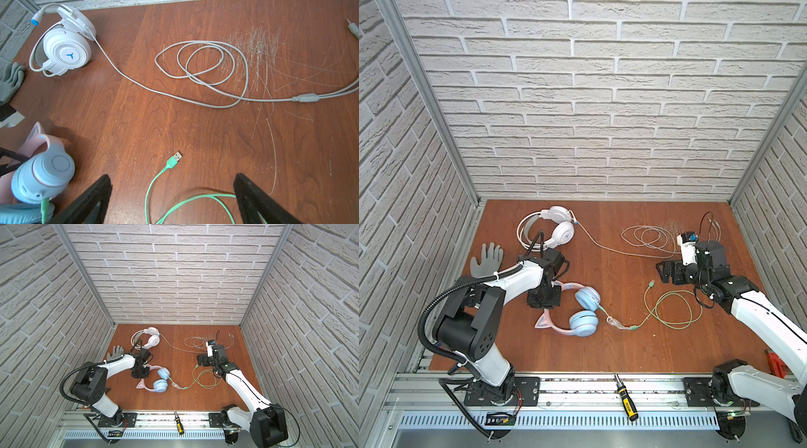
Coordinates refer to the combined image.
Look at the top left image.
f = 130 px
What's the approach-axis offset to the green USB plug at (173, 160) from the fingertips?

roughly 10.6 centimeters

